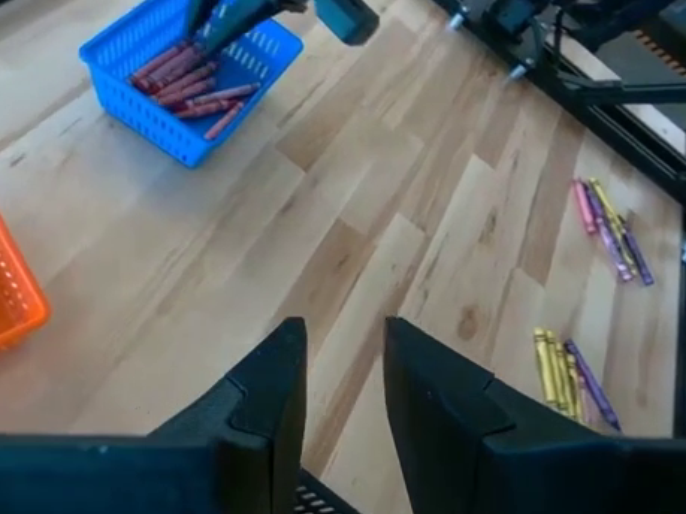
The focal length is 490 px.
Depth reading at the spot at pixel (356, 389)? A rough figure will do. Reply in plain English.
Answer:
Roughly 37 cm from the viewpoint.
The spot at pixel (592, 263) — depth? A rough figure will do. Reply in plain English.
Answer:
The spot at pixel (592, 263) sits about 57 cm away.
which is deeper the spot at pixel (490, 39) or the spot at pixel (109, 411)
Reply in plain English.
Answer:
My answer is the spot at pixel (490, 39).
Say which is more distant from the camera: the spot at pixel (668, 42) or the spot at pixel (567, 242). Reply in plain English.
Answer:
Farther: the spot at pixel (668, 42)
